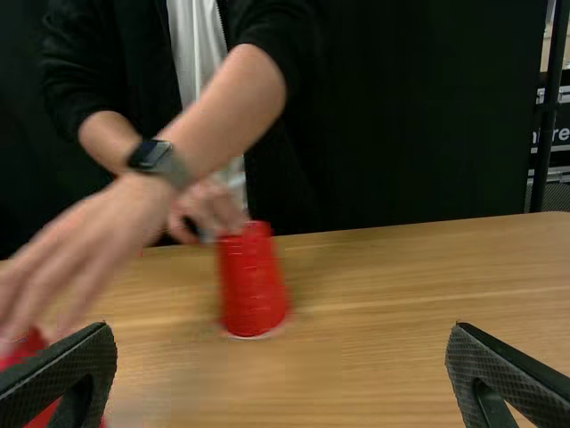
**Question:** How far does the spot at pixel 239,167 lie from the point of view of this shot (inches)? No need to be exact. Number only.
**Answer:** 25

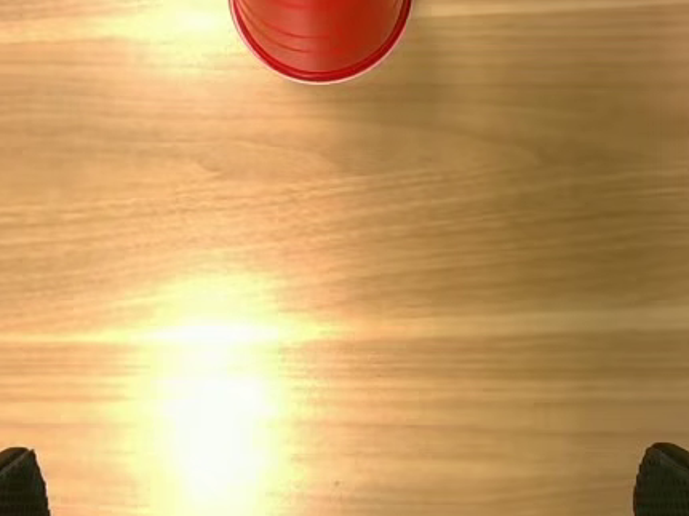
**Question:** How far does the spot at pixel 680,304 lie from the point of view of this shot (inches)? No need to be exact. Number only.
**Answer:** 13

